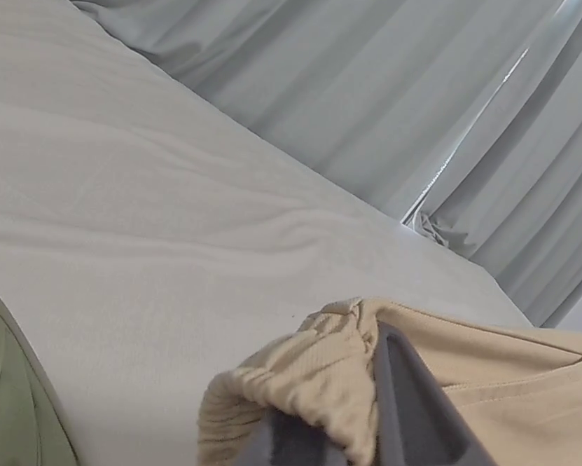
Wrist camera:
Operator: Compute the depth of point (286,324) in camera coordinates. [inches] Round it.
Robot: 17 in
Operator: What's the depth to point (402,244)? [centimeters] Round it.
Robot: 107 cm
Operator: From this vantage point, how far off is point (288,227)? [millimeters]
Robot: 662 mm
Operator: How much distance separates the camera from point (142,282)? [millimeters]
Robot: 347 mm
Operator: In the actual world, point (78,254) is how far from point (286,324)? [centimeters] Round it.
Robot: 24 cm
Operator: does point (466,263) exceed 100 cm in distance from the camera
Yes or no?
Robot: yes
